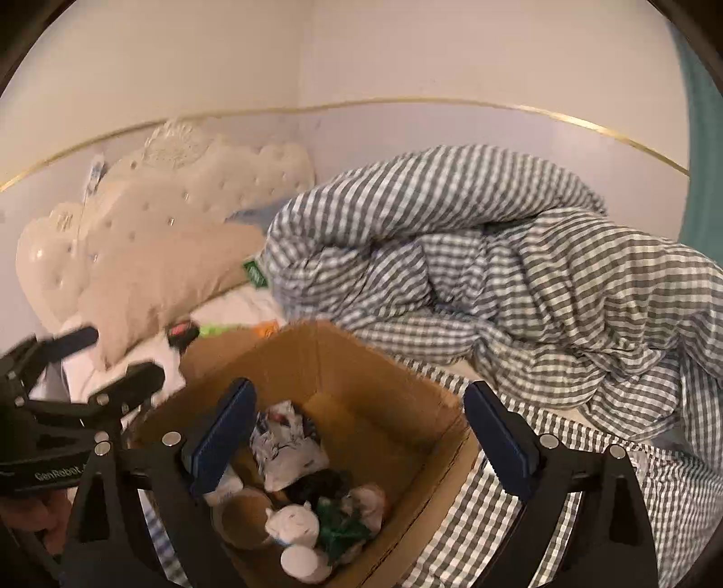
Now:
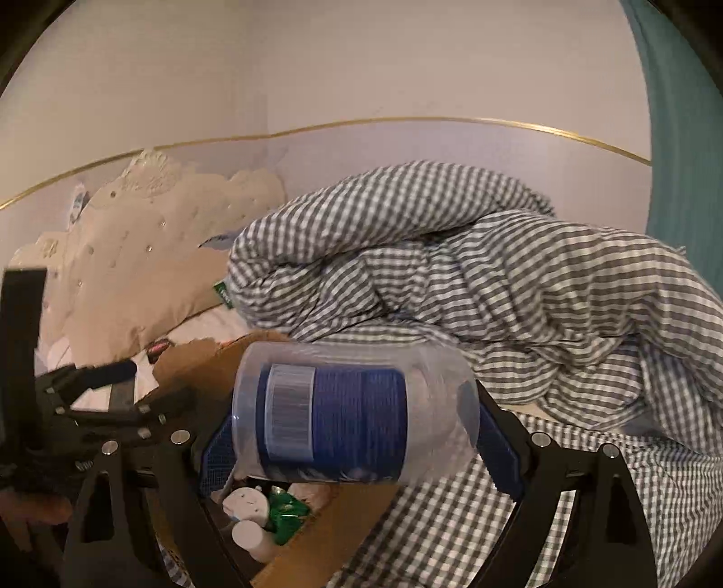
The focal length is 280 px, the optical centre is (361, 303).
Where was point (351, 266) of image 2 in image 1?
[404, 251]
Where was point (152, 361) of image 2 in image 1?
[172, 344]
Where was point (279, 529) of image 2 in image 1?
[331, 549]
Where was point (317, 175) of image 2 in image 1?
[350, 153]
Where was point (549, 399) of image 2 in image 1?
[592, 406]
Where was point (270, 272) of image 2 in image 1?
[315, 253]
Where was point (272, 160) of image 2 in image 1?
[302, 135]
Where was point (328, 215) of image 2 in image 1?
[389, 193]
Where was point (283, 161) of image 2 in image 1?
[314, 137]
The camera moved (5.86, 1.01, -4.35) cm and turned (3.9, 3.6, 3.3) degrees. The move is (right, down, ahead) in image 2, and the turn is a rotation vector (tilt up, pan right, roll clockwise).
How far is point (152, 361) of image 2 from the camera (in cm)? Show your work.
In image 1: (172, 344)
Lens distortion: too large to triangulate
Estimated depth: about 48.8 cm
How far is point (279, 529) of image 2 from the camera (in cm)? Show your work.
In image 1: (331, 549)
Lens distortion: too large to triangulate
Estimated depth: about 21.8 cm
